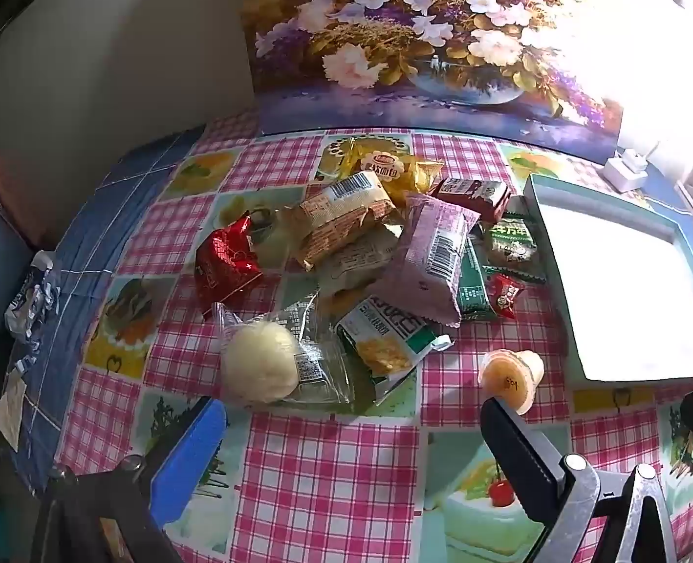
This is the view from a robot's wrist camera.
Estimate, in the real 3D scene, the distance from pixel (x=460, y=414) to pixel (x=437, y=139).
(a) 0.162 meters
(b) 0.075 meters
(c) 0.349 meters
Answer:
c
Between pixel (x=437, y=139) and pixel (x=448, y=267), what's closest to the camera?
(a) pixel (x=448, y=267)
(b) pixel (x=437, y=139)
Answer:
a
How much distance lies between pixel (x=233, y=213) and pixel (x=235, y=352), point to point?
(a) 0.091 meters
(b) 0.198 meters
Answer:
b
Along the camera's optical axis, how much farther is pixel (x=233, y=213) than pixel (x=235, y=352)?
(a) 0.140 meters
(b) 0.307 meters
Answer:
a
